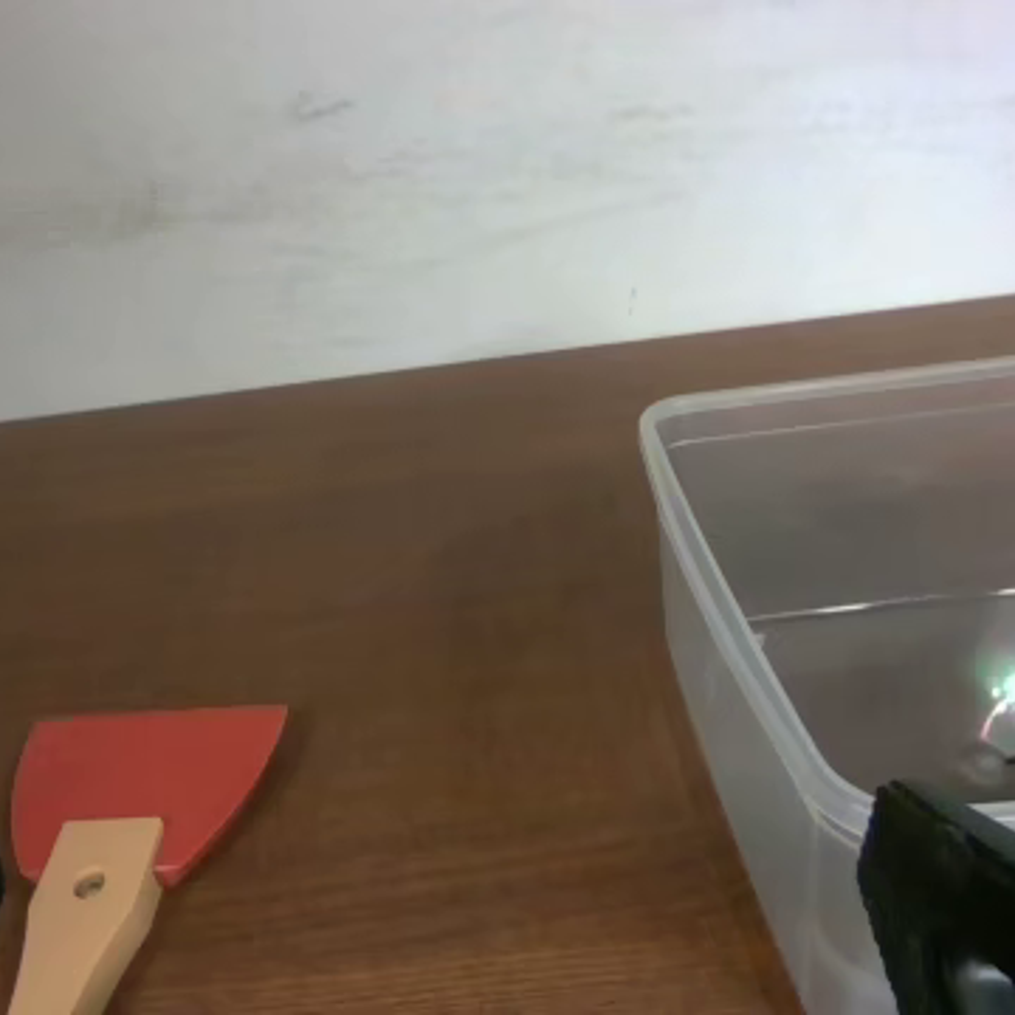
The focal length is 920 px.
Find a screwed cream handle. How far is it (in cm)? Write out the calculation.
Location: (91, 906)
Opposite edges: (29, 905), (148, 929)
Size in pixels = √((148 - 29)² + (929 - 905)²) = 121 px
True size ≈ 3.6 cm
Depth = focal length · true size / size in pixels = 920 · 3.6 / 121 = 27.4 cm
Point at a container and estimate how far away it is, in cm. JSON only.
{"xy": [976, 573], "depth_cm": 35.8}
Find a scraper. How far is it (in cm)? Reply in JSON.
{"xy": [136, 779], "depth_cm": 31.3}
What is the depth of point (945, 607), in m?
0.36
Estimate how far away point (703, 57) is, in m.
0.53
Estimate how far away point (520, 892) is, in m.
0.28
